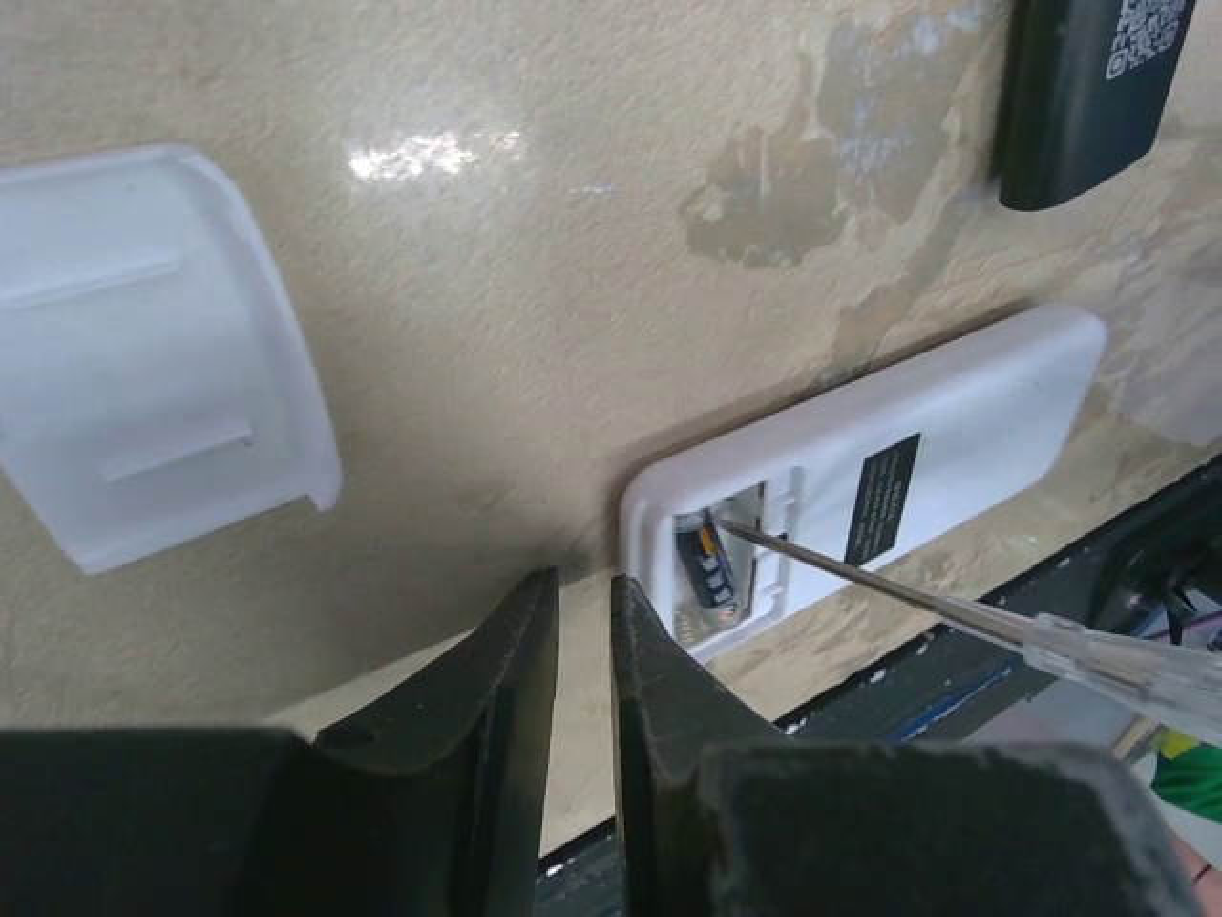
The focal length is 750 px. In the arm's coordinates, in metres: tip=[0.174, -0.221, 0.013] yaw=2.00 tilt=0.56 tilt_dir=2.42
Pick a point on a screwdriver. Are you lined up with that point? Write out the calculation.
Screwdriver: at (1165, 682)
Going straight down, the gripper lands at: (570, 571)
Offset right in the picture ≈ 0.051 m
Offset up in the picture ≈ 0.023 m, after correcting for the viewing angle (in raw pixels, the point is below the landing spot)
Picture right, in the arm's axes = (cos(yaw), sin(yaw)) = (cos(2.00), sin(2.00)) = (-0.416, 0.909)
Picture up, in the arm's axes = (-sin(yaw), cos(yaw)) = (-0.909, -0.416)
Move = offset right × picture right + offset up × picture up = 0.051 × (-0.416, 0.909) + 0.023 × (-0.909, -0.416) = (-0.042, 0.037) m
Goal = tip + move = (0.174, -0.221) + (-0.042, 0.037) = (0.132, -0.184) m
Length of the move = √((-0.042)² + 0.037²) = 0.056 m
Lined up (within 0.02 m)? 0.056 ≥ 0.02, so no
